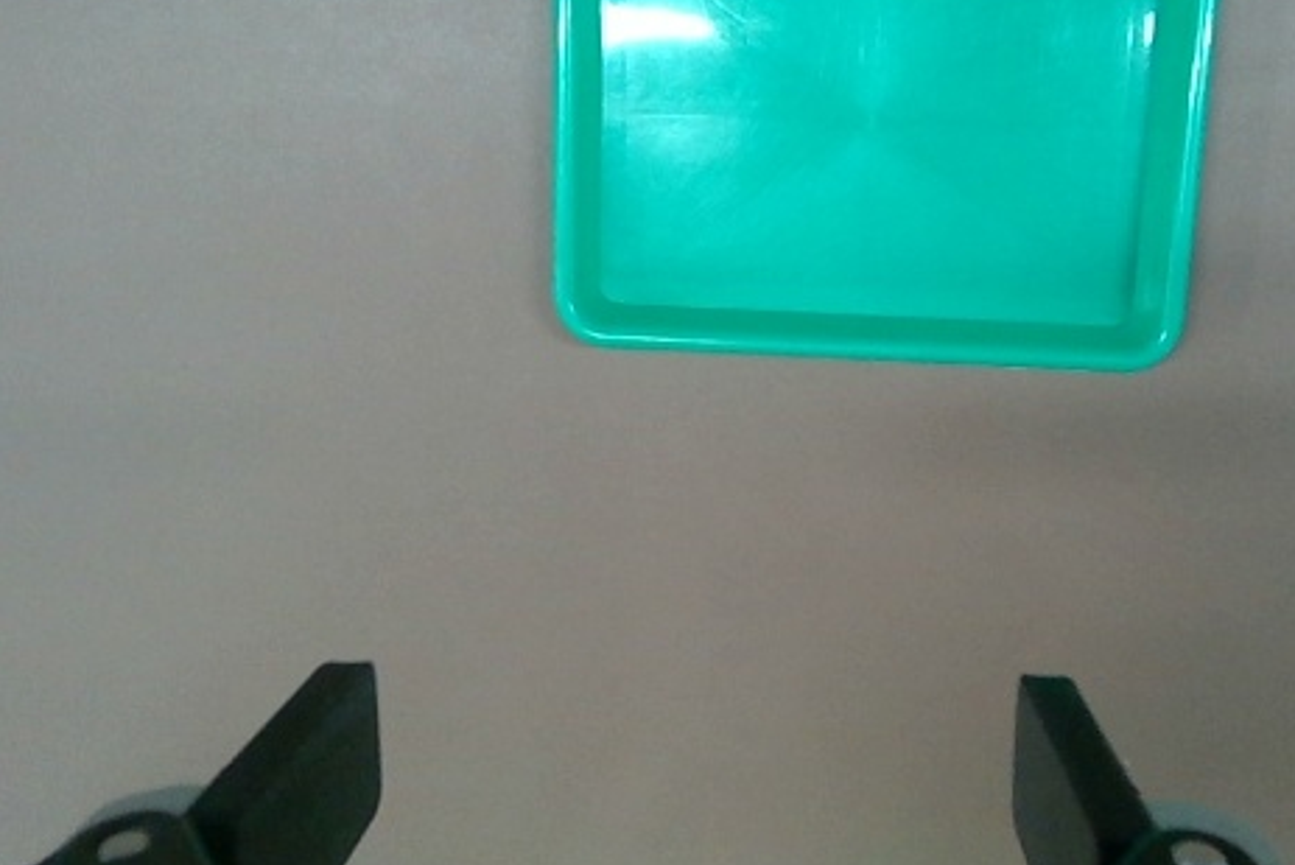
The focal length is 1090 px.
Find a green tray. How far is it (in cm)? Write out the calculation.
Pixel: (885, 107)
Edge pixels: (558, 106), (1204, 122)
Size in the image = sqrt((1204 - 558)^2 + (122 - 106)^2) = 646 px
Physical size ≈ 33.7 cm
Depth = focal length * physical size / size in the image = 1090 * 33.7 / 646 = 56.9 cm
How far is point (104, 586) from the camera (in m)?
0.661
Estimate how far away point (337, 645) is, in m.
0.661
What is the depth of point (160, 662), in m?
0.669
